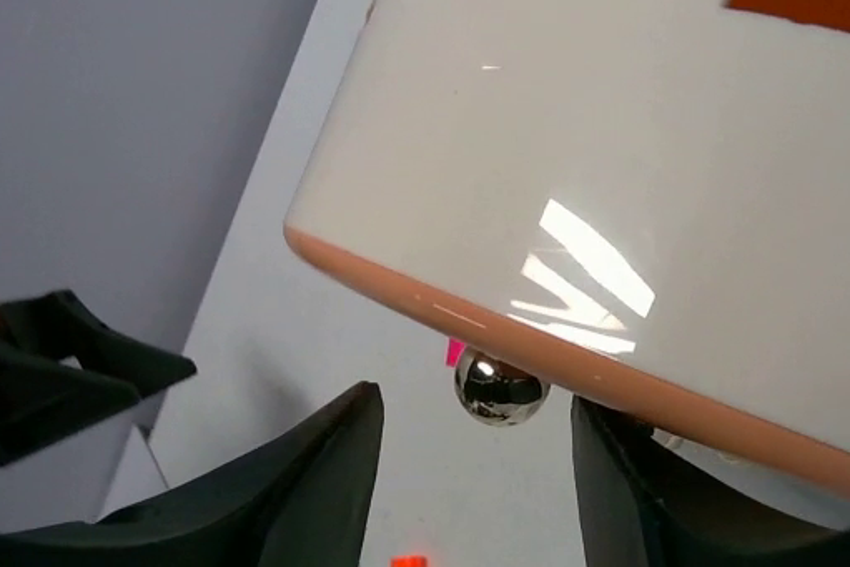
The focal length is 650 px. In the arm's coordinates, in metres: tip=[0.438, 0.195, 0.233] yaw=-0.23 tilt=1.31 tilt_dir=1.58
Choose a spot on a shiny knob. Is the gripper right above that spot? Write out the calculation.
Shiny knob: at (501, 388)
Going straight down, the gripper lands at: (481, 399)
Error right in the image ≈ 0.006 m
Error up in the image ≈ 0.002 m
Image right, in the arm's axes = (cos(yaw), sin(yaw)) = (cos(-0.23), sin(-0.23)) = (0.974, -0.228)
Image up, in the arm's axes = (-sin(yaw), cos(yaw)) = (0.228, 0.974)
Move = error right × image right + error up × image up = 0.006 × (0.974, -0.228) + 0.002 × (0.228, 0.974) = (0.006, 0.001) m
New position = tip + move = (0.438, 0.195) + (0.006, 0.001) = (0.444, 0.196) m
Distance to move = √(0.006² + 0.001²) = 0.006 m
Lined up (within 0.02 m)? 0.006 < 0.02, so yes
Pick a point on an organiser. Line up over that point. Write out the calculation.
Organiser: at (671, 133)
Going straight down, the gripper lands at: (481, 399)
Error right in the image ≈ 0.067 m
Error up in the image ≈ 0.025 m
Image right, in the arm's axes = (cos(yaw), sin(yaw)) = (cos(-0.23), sin(-0.23)) = (0.974, -0.228)
Image up, in the arm's axes = (-sin(yaw), cos(yaw)) = (0.228, 0.974)
Move = error right × image right + error up × image up = 0.067 × (0.974, -0.228) + 0.025 × (0.228, 0.974) = (0.071, 0.009) m
New position = tip + move = (0.438, 0.195) + (0.071, 0.009) = (0.509, 0.204) m
Distance to move = √(0.071² + 0.009²) = 0.072 m
Lined up already (within 0.02 m)? 0.072 ≥ 0.02, so no
